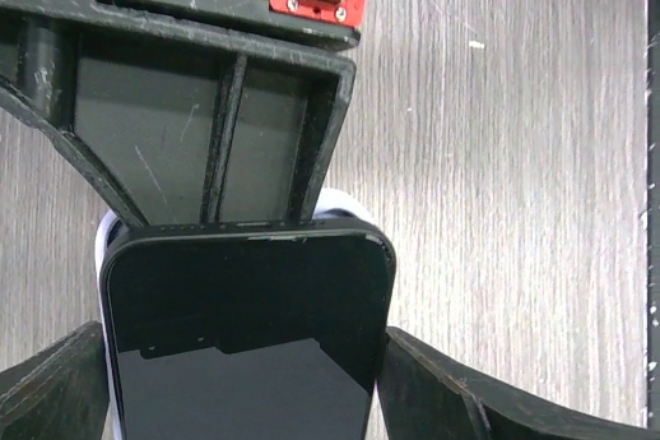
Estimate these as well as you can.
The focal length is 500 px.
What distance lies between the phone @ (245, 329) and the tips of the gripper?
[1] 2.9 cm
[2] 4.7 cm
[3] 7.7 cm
1

